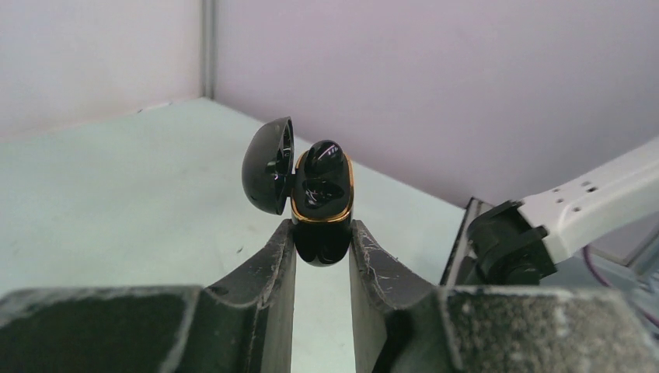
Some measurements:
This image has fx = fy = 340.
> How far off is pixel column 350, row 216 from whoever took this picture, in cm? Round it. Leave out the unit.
12
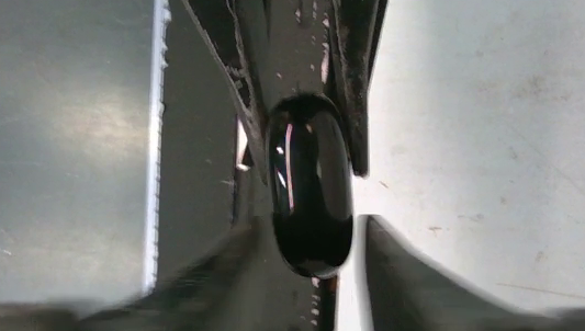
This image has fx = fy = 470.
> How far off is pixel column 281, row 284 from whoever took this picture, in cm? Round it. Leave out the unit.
31
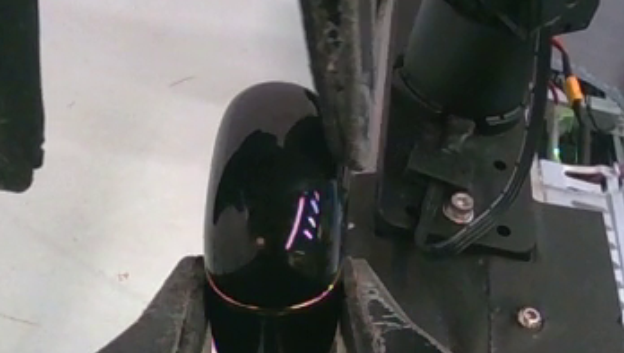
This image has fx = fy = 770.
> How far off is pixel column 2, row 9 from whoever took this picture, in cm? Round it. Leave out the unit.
14
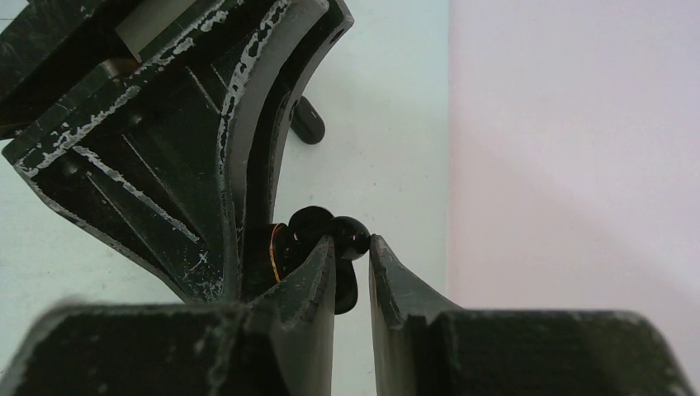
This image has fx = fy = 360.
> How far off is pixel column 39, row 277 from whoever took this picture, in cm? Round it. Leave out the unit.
26
